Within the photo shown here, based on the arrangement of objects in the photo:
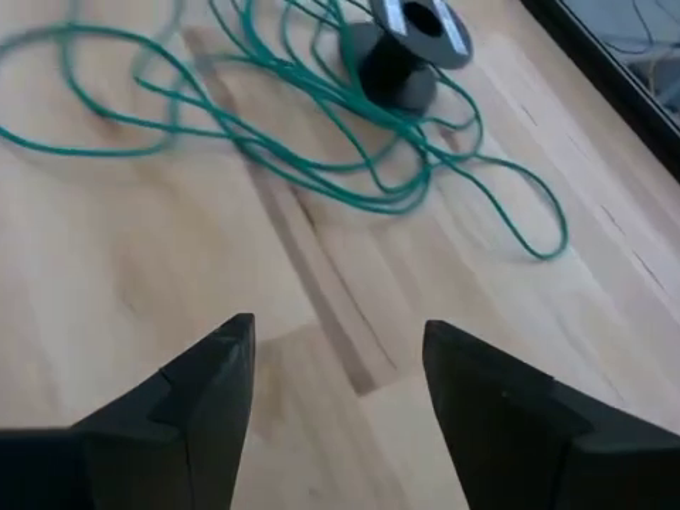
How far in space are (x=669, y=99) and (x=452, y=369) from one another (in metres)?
2.91

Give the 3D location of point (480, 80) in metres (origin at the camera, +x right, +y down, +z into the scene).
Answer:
(0.099, -0.124, 0.334)

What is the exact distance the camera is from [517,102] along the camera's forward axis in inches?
13.39

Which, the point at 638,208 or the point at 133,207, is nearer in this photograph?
the point at 133,207

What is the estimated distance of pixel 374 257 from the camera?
0.20 meters

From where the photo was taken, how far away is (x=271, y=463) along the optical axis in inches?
5.56

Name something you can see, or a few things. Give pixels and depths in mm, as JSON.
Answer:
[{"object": "black spool", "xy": [412, 51], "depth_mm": 230}]

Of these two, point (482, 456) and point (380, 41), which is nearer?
point (482, 456)

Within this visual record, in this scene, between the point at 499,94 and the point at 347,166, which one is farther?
the point at 499,94

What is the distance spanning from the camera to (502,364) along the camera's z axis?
83 mm

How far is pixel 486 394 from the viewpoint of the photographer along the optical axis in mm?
79

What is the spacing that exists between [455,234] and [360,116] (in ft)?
0.27

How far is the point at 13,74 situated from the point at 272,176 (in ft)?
0.36

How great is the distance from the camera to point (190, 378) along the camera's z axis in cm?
6.9

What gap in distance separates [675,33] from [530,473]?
4.39m

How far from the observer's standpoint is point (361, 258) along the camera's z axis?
0.20 meters

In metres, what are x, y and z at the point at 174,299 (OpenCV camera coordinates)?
(-0.057, 0.015, 0.154)

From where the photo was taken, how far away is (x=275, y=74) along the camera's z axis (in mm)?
238
